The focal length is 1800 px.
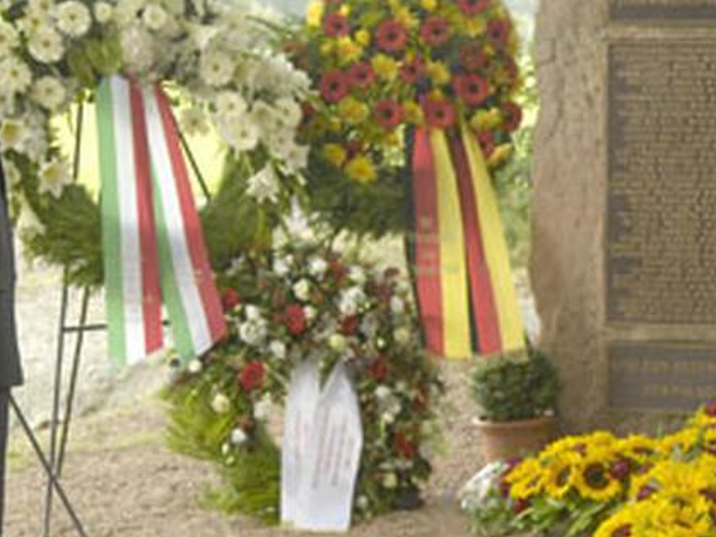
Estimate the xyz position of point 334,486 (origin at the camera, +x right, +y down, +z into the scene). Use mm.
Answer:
(-88, 809, 6689)

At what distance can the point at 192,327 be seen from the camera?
6.49 metres

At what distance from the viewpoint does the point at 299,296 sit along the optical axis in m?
6.62

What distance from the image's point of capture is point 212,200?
6.79 metres

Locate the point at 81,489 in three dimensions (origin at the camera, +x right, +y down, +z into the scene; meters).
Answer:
(-1.15, 0.92, 7.56)

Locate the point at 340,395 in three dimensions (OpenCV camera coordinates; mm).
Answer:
(-63, 472, 6682)

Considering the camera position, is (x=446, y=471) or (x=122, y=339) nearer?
(x=122, y=339)

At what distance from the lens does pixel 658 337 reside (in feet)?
23.5

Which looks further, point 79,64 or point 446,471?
point 446,471

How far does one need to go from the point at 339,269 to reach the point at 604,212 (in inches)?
46.1

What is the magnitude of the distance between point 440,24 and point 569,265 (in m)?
1.13

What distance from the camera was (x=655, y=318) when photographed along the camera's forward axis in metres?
7.16

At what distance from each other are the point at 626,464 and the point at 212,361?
158 centimetres

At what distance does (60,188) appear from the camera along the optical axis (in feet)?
21.1

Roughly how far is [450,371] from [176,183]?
4.47 metres

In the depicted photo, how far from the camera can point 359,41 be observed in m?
6.87

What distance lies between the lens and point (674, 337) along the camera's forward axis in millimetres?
7147

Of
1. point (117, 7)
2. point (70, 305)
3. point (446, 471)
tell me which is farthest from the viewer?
point (70, 305)

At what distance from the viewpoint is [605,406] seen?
7.30 metres

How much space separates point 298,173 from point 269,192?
223mm

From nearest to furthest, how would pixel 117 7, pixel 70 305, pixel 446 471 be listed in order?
pixel 117 7
pixel 446 471
pixel 70 305

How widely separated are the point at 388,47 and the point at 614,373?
5.31ft
